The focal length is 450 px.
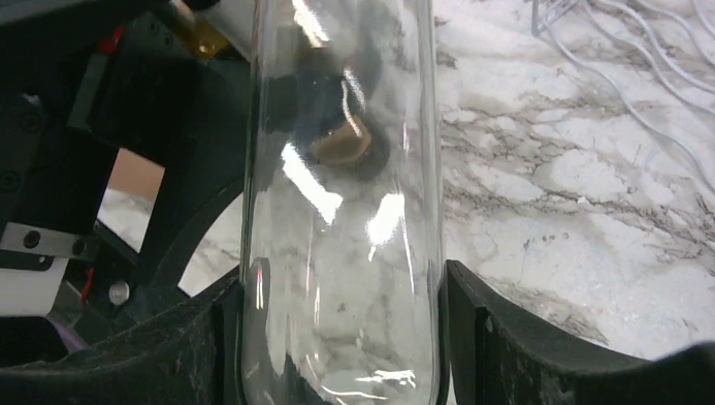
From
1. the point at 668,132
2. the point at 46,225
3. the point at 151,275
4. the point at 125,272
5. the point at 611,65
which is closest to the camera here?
the point at 46,225

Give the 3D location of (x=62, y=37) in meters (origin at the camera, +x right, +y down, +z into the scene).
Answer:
(-0.060, -0.033, 0.092)

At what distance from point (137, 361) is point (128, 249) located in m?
0.56

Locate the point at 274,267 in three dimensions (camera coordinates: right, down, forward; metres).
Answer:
(-0.022, 0.018, 0.123)

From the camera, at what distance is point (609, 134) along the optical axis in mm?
418

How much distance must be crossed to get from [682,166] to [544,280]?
160 millimetres

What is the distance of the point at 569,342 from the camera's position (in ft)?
0.26

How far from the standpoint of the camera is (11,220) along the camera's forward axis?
0.15 metres

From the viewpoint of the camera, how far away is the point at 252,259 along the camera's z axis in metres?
0.13

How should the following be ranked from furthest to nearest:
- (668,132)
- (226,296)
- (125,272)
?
(125,272) > (668,132) > (226,296)

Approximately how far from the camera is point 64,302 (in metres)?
0.58

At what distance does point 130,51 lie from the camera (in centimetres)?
16.5

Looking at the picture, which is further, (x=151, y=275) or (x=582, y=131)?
(x=582, y=131)

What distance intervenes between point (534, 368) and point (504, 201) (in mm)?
395

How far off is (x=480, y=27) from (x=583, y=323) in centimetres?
31.9

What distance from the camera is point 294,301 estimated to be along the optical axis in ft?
0.39

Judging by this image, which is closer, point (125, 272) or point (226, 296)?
point (226, 296)

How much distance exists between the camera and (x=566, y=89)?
1.440 feet

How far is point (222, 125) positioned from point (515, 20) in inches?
15.52

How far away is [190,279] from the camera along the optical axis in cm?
53.4

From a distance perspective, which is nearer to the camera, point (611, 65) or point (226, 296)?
point (226, 296)

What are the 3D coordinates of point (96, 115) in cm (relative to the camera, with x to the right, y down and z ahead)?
(-9.0, -3.0, 15.7)

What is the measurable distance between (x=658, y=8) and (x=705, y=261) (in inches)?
9.68
